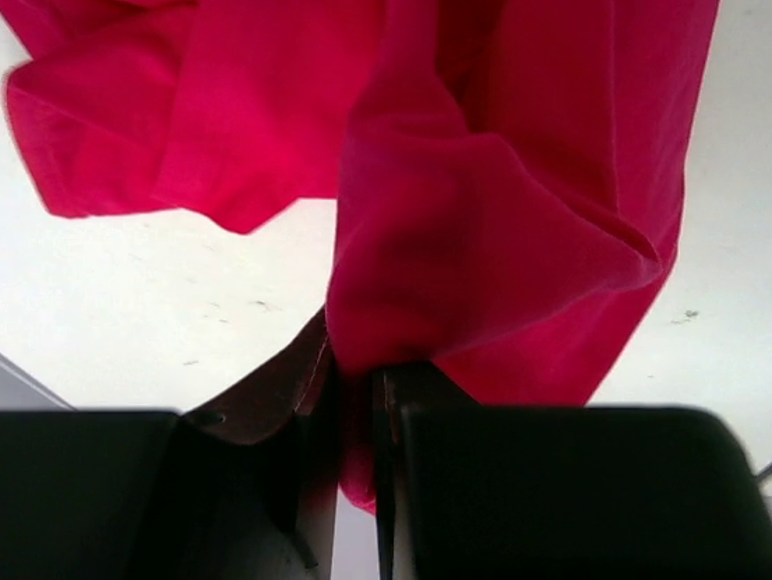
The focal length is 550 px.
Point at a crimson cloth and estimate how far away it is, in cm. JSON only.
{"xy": [342, 28], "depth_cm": 22.2}
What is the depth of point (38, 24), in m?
0.24
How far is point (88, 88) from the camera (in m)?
0.25
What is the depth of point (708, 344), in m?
0.36
